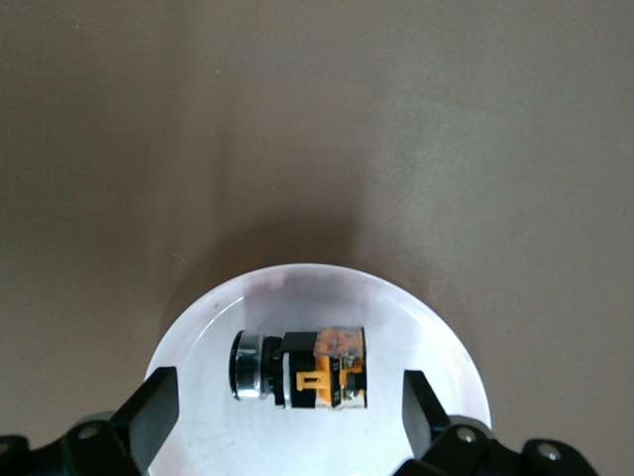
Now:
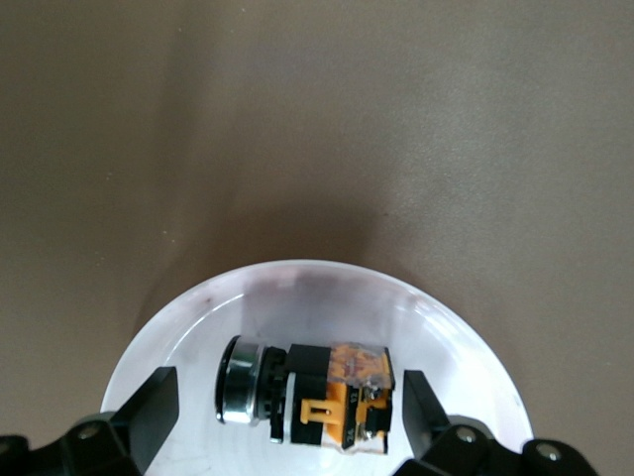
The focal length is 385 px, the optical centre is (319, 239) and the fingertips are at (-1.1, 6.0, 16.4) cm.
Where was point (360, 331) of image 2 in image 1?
[340, 317]
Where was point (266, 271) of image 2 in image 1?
[260, 276]
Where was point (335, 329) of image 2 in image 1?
[320, 317]
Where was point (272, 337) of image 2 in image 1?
[270, 328]
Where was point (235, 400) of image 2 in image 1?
[245, 379]
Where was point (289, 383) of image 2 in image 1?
[285, 361]
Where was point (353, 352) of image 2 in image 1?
[336, 333]
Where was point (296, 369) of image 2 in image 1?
[290, 350]
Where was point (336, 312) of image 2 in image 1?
[320, 304]
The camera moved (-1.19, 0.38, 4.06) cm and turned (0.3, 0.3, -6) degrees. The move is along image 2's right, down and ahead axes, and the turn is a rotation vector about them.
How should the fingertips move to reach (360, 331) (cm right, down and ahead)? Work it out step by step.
In image 1: (340, 317)
Lens distortion: small
Corrected for the turn = (340, 317) rotated by (-0.3, -0.3, 6) degrees = (330, 321)
Shift in x = 330 - 360 = -30 px
Pixels from centre = 330 - 319 = 11 px
Depth = (focal length * move right - pixels from centre * move ahead) / shift = (385 * (-1.19) - 11 * 4.06) / (-30) = (-458.15 - 44.66) / (-30) = -502.81 / (-30) = 16.8 cm
Right of the camera = (x - centre x) * depth / focal length = (360 - 319) * 16.8 / 385 = 1.8 cm
Down from the camera = (y - centre y) * depth / focal length = (331 - 239) * 16.8 / 385 = 4.0 cm
Offset = (right, down, depth) - fingertips = (1.8, 4.0, 16.8) - (-1.1, 6.0, 16.4) = (2.9, -2.0, 0.4) cm
Between the fingers? no
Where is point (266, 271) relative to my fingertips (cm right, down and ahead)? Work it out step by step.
In image 1: (260, 276)
Lens distortion: small
Corrected for the turn = (260, 276) rotated by (-0.3, -0.3, 6) degrees = (254, 272)
Shift in x = 254 - 266 = -12 px
Pixels from centre = 254 - 319 = -65 px
Depth = (focal length * move right - pixels from centre * move ahead) / shift = (385 * (-1.19) - (-65) * 4.06) / (-12) = (-458.15 - (-263.9)) / (-12) = -194.25 / (-12) = 16.2 cm
Right of the camera = (x - centre x) * depth / focal length = (266 - 319) * 16.2 / 385 = -2.2 cm
Down from the camera = (y - centre y) * depth / focal length = (271 - 239) * 16.2 / 385 = 1.3 cm
Offset = (right, down, depth) - fingertips = (-2.2, 1.3, 16.2) - (-1.1, 6.0, 16.4) = (-1.1, -4.7, -0.2) cm
Between the fingers? no
